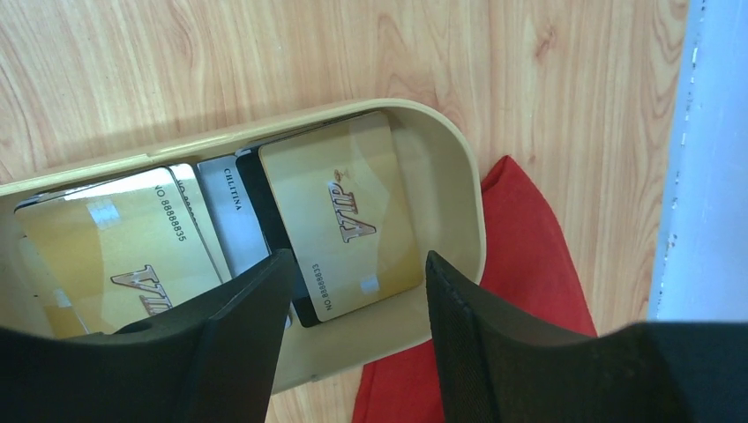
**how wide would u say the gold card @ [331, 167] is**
53 millimeters

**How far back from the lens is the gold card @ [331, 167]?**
156 millimeters

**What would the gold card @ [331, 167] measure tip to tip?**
82 millimeters

